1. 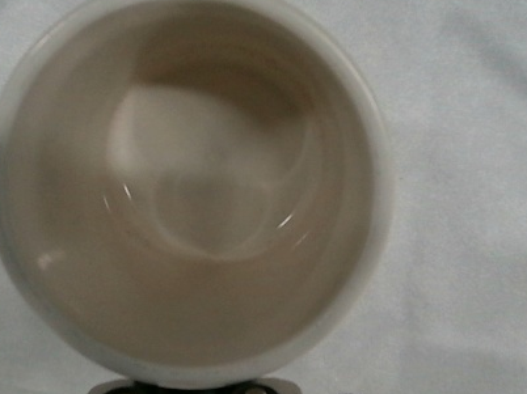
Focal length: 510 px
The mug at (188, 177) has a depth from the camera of 0.189 m.
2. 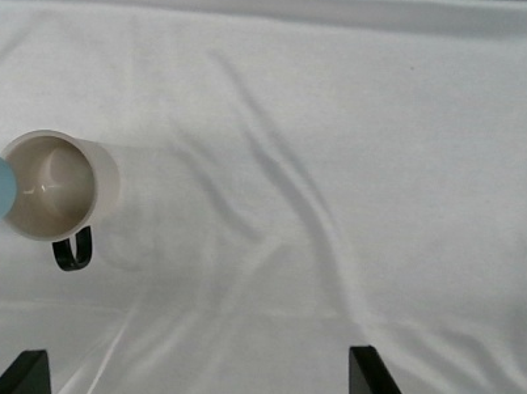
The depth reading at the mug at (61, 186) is 0.496 m.
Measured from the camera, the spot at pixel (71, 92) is 0.492 m away.
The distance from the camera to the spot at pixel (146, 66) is 0.491 m.
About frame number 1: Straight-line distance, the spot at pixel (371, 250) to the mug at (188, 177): 0.084 m.
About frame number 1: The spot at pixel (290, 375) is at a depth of 0.230 m.
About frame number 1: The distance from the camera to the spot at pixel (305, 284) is 0.204 m.
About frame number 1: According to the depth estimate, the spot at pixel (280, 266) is 0.193 m from the camera.
